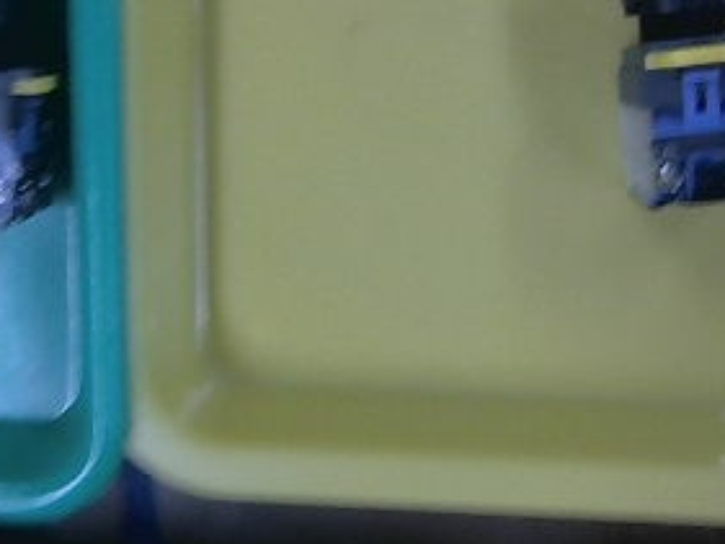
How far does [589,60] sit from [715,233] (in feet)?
0.189

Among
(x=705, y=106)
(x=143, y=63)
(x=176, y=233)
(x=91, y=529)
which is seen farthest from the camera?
(x=91, y=529)

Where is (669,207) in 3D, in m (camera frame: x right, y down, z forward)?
(0.082, -0.017, 0.319)

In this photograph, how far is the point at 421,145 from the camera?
12.59 inches

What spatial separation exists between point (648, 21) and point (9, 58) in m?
0.155

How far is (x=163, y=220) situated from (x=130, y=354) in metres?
0.036

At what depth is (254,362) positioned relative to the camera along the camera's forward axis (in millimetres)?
333

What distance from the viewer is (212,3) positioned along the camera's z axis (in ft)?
1.036

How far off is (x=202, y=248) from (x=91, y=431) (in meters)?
0.057

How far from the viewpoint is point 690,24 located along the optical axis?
28.1cm

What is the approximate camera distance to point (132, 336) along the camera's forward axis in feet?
1.006

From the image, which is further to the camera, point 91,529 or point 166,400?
point 91,529

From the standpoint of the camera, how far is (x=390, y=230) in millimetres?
325

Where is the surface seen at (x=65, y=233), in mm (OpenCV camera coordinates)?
(-80, -11, 326)

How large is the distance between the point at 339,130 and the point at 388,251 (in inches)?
1.39

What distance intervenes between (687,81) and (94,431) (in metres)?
0.171

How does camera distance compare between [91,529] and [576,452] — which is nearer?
[576,452]

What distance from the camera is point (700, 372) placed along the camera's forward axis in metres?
0.326

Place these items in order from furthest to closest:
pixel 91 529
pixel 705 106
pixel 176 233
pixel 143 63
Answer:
pixel 91 529, pixel 176 233, pixel 143 63, pixel 705 106

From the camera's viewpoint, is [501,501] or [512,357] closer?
[501,501]

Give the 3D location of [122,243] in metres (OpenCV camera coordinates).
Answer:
(-0.060, -0.007, 0.301)

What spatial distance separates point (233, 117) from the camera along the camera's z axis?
32.1cm

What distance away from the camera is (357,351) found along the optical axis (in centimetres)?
33.1
